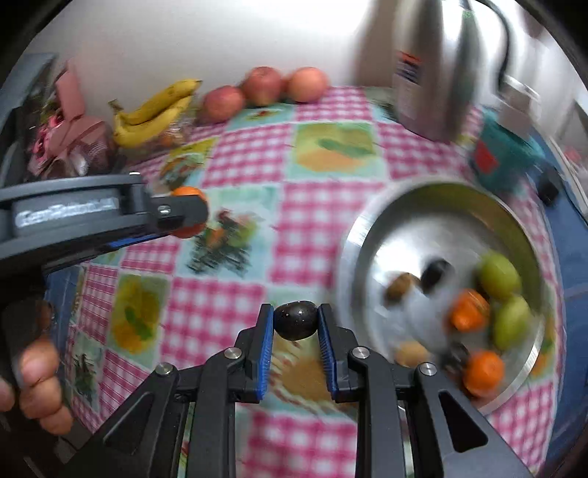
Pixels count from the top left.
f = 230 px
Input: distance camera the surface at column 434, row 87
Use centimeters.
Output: 18.0 cm.
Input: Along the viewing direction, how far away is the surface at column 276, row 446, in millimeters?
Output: 150 mm.
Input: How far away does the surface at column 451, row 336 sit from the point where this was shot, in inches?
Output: 6.3 in.
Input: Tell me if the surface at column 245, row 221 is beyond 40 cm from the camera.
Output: No.
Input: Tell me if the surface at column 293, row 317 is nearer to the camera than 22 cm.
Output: Yes.
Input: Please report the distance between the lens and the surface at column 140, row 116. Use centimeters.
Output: 31.5 cm.
